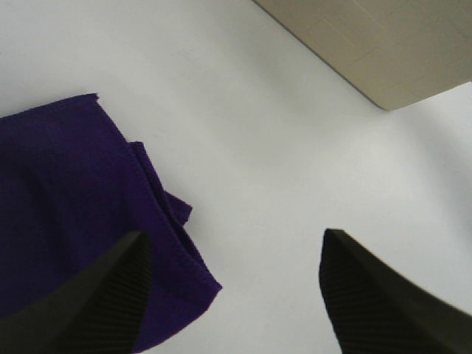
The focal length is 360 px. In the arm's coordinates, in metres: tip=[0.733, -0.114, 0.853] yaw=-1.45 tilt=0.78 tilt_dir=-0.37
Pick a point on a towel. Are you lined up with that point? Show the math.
Towel: pixel (67, 214)
Spot straight below the gripper: (147, 264)
Offset right in the picture: about -0.047 m
Offset up in the picture: about 0.026 m
Picture right, in the arm's axes = (cos(yaw), sin(yaw)) = (cos(-1.45), sin(-1.45)) = (0.121, -0.993)
Picture up, in the arm's axes = (-sin(yaw), cos(yaw)) = (0.993, 0.121)
Move = offset right * picture right + offset up * picture up = -0.047 * (0.121, -0.993) + 0.026 * (0.993, 0.121) = (0.020, 0.050) m
New position = tip + move = (0.733, -0.114) + (0.020, 0.050) = (0.753, -0.064) m
Length of the move = sqrt(0.020^2 + 0.050^2) = 0.054 m
Lined up (within 0.02 m)? 0.054 >= 0.02, so no
